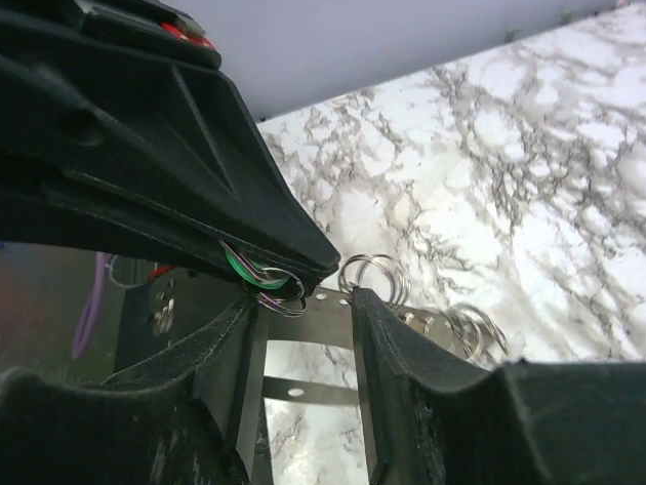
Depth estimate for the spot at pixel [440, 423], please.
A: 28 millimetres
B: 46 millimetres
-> B
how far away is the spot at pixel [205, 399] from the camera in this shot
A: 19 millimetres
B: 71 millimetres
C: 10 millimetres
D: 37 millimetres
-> B
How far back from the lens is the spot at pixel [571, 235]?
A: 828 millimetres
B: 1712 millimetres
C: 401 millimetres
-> C
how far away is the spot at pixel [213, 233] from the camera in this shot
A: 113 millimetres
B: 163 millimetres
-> A
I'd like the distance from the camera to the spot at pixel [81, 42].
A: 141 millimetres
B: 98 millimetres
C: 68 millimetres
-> B
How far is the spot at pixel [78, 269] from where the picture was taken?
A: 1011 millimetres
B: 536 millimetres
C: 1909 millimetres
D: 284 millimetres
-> B
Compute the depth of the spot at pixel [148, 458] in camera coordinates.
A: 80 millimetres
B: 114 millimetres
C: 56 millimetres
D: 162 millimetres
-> C
